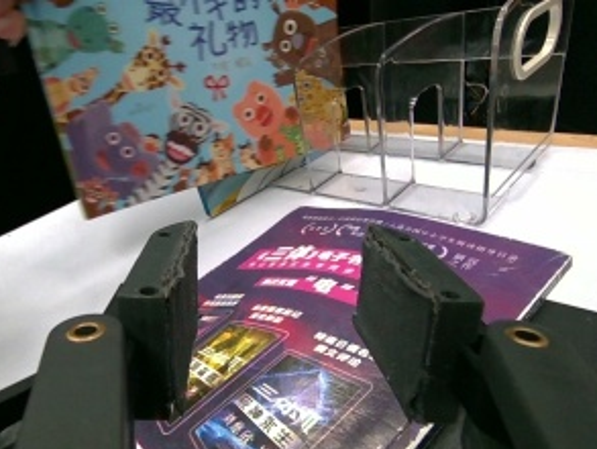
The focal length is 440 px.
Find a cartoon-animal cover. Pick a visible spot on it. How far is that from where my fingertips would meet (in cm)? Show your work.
Where the fingertips would meet: at (278, 270), depth ~ 11.2 cm
Cartoon-animal cover: at (188, 96), depth ~ 38.0 cm
Ahead = object depth - fingertip depth = 38.0 - 11.2 = 26.8 cm
Right of the fingertips ~ -5.6 cm
Down from the fingertips ~ -13.3 cm
Straight-line distance = sqrt(ahead**2 + right**2 + down**2) = sqrt(26.8**2 + (-5.6)**2 + (-13.3)**2) = 30.4 cm
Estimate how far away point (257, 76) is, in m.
0.410
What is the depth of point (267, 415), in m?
0.172
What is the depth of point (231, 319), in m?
0.237
